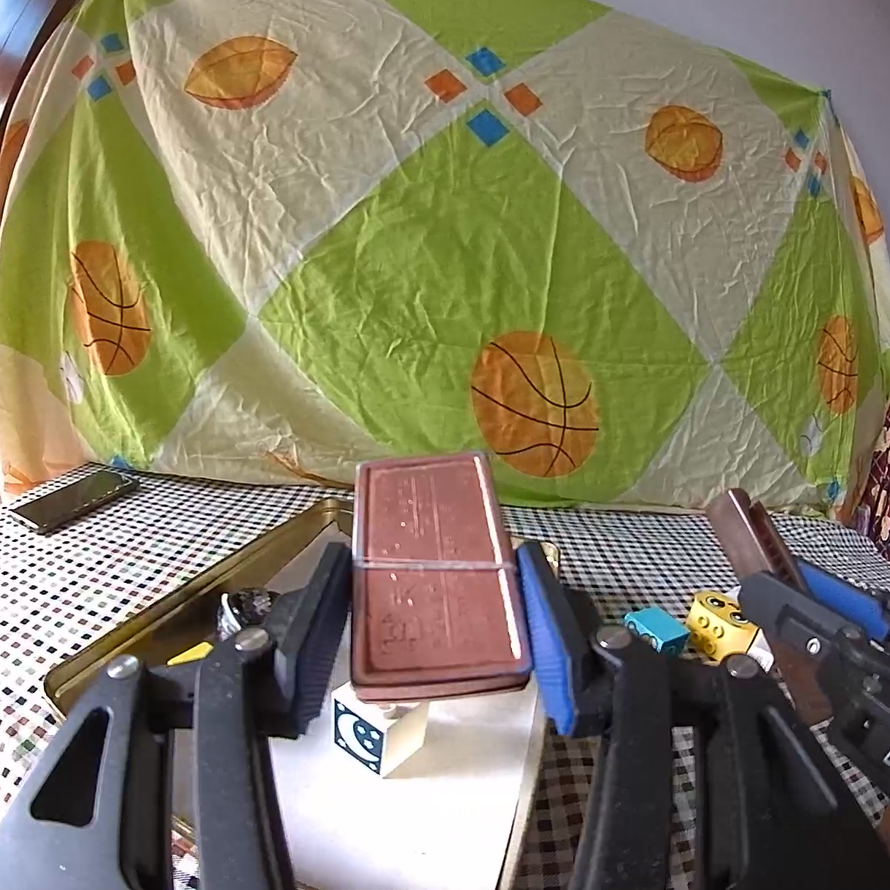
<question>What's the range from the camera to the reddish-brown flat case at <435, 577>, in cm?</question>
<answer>10.9 cm</answer>
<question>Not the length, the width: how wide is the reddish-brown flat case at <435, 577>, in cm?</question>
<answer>4.1 cm</answer>
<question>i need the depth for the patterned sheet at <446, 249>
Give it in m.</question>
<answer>0.430 m</answer>
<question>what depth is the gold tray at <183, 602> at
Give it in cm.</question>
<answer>21.1 cm</answer>
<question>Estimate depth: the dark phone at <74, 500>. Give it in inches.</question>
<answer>14.2 in</answer>
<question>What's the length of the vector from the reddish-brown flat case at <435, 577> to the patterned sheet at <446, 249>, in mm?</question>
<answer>396 mm</answer>
